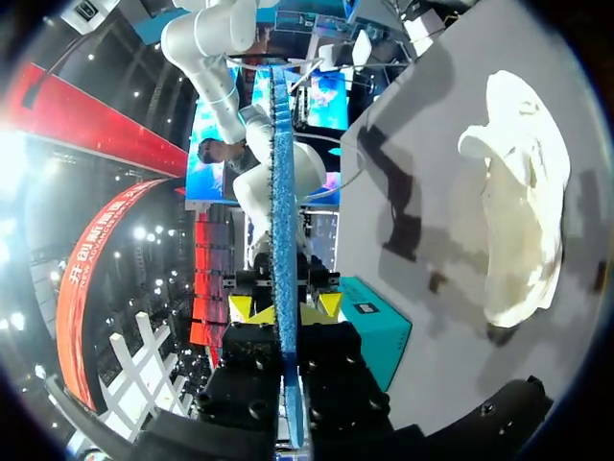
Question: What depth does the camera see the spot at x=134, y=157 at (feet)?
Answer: ~8.6 ft

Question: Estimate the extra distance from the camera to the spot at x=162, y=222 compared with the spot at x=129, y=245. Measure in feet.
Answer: ~3.7 ft

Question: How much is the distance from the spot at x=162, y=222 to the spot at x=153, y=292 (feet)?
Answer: ~6.6 ft

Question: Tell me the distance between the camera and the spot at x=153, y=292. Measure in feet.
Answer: ~14.4 ft

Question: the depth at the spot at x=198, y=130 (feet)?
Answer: ~7.3 ft

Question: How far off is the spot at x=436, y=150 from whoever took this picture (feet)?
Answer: ~1.0 ft

